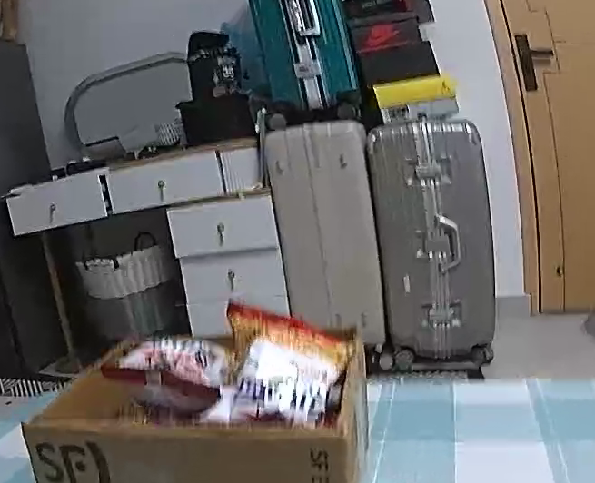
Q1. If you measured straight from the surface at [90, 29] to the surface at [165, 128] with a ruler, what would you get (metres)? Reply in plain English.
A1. Straight-line distance, the surface at [90, 29] to the surface at [165, 128]: 0.72 m.

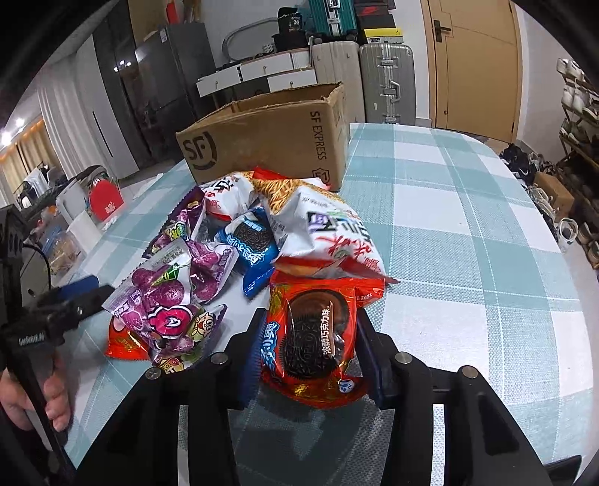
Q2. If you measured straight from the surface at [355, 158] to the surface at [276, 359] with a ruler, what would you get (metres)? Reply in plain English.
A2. Straight-line distance, the surface at [355, 158] to the surface at [276, 359]: 0.31 m.

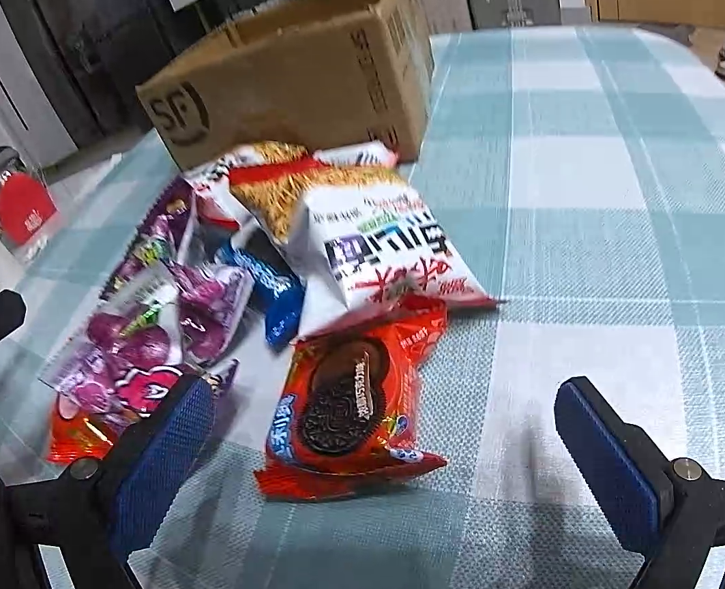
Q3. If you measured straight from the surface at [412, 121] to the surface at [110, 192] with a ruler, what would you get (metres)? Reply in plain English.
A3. Straight-line distance, the surface at [412, 121] to the surface at [110, 192]: 0.40 m.

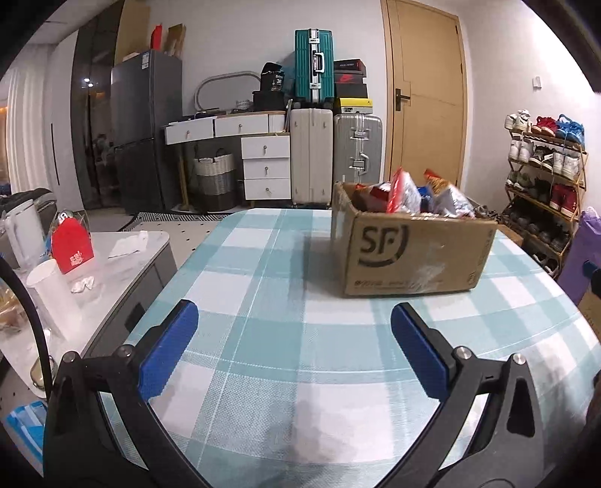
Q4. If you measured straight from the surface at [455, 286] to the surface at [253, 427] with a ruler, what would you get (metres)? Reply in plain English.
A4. Straight-line distance, the surface at [455, 286] to the surface at [253, 427]: 0.34 m.

